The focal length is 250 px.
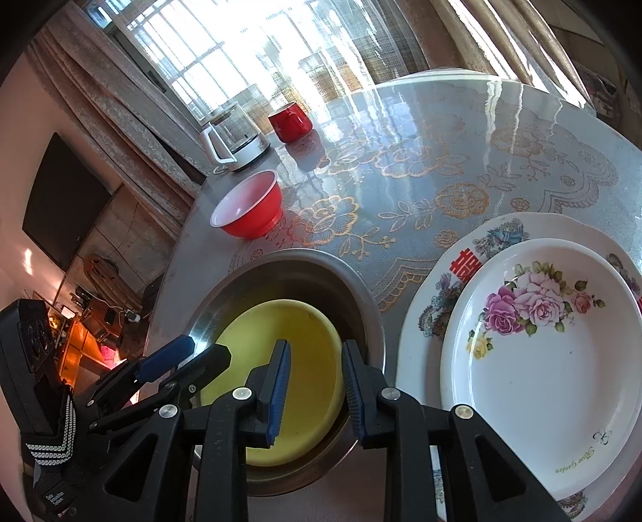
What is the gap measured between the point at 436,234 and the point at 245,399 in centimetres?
19.8

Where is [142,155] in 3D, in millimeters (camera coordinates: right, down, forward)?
(-764, -547, 784)

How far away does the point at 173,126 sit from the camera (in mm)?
740

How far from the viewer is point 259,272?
0.653 ft

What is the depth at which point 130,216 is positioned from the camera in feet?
3.629

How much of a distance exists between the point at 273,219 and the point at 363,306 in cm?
22.5

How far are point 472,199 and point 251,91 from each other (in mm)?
1031

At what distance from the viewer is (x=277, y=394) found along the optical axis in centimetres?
8.1

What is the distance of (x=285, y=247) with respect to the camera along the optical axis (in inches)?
11.31

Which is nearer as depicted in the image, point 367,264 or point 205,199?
point 367,264

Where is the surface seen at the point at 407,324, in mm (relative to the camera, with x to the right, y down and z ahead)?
(49, 24, 125)

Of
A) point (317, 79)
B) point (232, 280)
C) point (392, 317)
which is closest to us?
point (392, 317)

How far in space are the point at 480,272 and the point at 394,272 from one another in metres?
0.084

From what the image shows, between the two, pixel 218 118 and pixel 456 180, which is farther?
pixel 218 118

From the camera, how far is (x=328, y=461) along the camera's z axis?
0.091 metres

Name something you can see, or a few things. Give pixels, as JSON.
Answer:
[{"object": "smaller flowered plate", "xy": [542, 361]}]

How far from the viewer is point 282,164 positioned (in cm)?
46.4

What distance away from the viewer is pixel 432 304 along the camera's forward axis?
12.7 cm
